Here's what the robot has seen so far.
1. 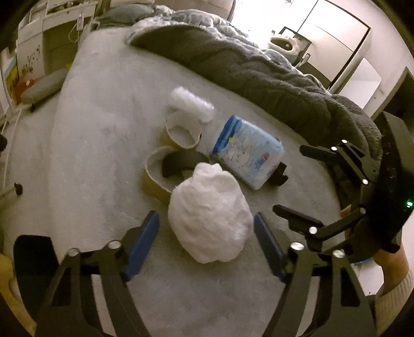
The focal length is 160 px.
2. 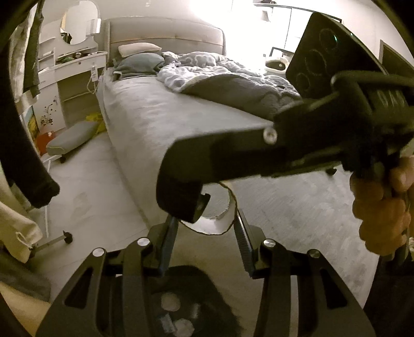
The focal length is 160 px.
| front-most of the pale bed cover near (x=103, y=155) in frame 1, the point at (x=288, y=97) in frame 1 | the pale bed cover near (x=103, y=155) in frame 1 |
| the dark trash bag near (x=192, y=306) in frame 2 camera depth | 36cm |
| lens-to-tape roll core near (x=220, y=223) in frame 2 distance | 11cm |
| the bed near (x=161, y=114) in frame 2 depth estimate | 39cm |
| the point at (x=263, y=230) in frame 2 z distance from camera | 18cm |
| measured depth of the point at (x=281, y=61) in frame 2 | 147cm |
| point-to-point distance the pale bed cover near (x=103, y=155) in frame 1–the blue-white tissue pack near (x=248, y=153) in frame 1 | 15cm |
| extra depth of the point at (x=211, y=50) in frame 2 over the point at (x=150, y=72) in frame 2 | 71cm |
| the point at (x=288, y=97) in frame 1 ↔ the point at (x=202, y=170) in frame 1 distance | 27cm |
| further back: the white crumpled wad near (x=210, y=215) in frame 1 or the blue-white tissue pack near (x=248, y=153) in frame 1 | the blue-white tissue pack |
